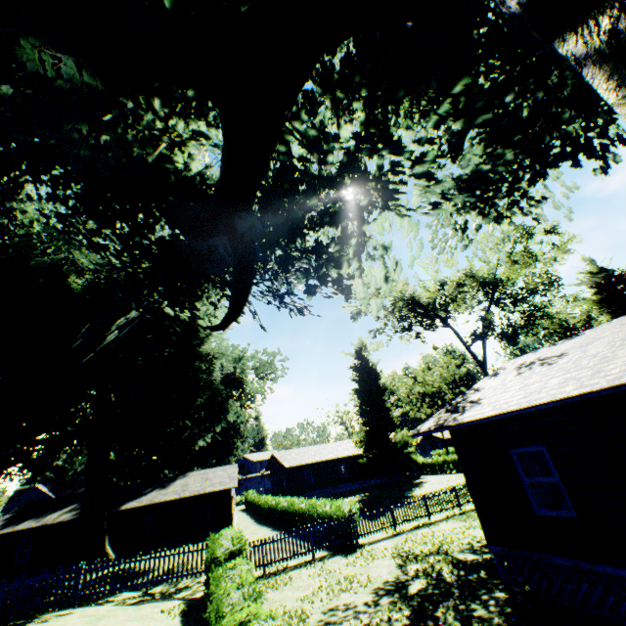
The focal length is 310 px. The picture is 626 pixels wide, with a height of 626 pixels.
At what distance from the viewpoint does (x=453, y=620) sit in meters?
7.96

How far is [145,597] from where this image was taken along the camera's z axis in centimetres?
1316

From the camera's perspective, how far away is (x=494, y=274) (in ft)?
81.6

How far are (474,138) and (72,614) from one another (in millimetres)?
18486

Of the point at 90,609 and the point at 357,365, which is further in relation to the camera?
the point at 357,365

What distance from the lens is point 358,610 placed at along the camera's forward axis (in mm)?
9414

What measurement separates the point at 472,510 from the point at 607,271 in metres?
23.3

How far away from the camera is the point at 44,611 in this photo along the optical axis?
38.5 feet

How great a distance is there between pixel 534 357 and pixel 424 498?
1216 centimetres

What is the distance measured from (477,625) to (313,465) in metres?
37.0

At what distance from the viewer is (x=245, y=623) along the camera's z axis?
6344 millimetres

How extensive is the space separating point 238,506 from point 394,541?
48.3m

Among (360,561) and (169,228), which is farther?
(360,561)

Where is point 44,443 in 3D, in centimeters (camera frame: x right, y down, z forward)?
(-2242, 1091, 2614)

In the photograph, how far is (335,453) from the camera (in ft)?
144

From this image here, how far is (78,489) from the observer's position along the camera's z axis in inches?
3088

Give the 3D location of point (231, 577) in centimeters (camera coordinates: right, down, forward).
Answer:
(-235, 762, 902)

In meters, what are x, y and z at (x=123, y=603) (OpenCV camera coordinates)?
(-7.59, 11.67, 12.55)

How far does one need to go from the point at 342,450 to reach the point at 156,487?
24182 millimetres

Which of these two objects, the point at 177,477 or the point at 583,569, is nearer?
the point at 583,569

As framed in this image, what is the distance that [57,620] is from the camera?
10.1 meters

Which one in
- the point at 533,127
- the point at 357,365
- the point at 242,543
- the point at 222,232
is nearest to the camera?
the point at 222,232

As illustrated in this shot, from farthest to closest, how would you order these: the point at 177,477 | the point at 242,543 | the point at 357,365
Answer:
1. the point at 357,365
2. the point at 177,477
3. the point at 242,543
